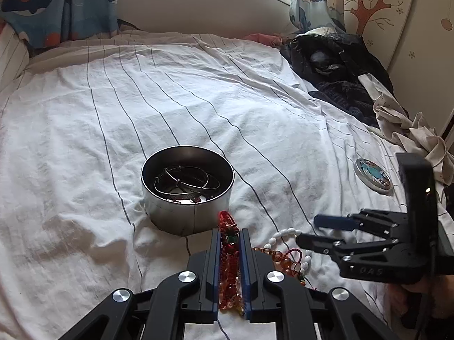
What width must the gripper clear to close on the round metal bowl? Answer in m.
0.09 metres
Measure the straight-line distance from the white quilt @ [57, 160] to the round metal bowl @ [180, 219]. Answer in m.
0.18 metres
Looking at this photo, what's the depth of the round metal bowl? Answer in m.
0.19 metres
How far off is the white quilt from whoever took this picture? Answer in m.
0.21 metres
